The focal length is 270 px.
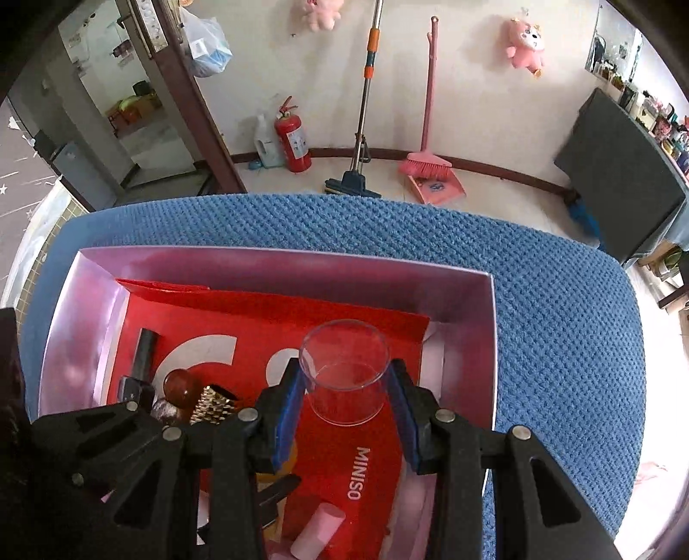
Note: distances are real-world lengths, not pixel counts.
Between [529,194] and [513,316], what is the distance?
1439 mm

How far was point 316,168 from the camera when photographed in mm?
1264

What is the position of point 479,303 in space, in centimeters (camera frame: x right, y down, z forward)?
(6.0, 0.2, 10.8)

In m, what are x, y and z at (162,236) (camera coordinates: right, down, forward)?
(-0.195, -0.067, 0.227)

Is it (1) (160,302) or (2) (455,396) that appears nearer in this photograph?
(2) (455,396)

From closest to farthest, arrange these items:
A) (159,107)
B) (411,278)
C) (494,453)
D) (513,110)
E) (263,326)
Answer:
1. (494,453)
2. (411,278)
3. (263,326)
4. (513,110)
5. (159,107)

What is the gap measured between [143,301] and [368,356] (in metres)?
0.215

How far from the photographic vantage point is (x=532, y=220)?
3.466 feet

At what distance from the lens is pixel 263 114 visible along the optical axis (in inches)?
41.40

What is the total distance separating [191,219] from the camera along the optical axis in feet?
0.755

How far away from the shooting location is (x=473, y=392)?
3.98 inches

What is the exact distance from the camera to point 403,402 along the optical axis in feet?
0.293

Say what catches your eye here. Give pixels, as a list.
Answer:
- clear plastic cup (345,379)
- pink tube (319,530)

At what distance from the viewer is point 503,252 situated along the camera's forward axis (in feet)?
0.610

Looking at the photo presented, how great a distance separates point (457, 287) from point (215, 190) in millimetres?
1548

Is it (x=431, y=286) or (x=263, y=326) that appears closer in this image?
(x=431, y=286)

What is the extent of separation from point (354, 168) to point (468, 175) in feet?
2.078

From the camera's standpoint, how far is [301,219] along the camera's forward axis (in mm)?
213
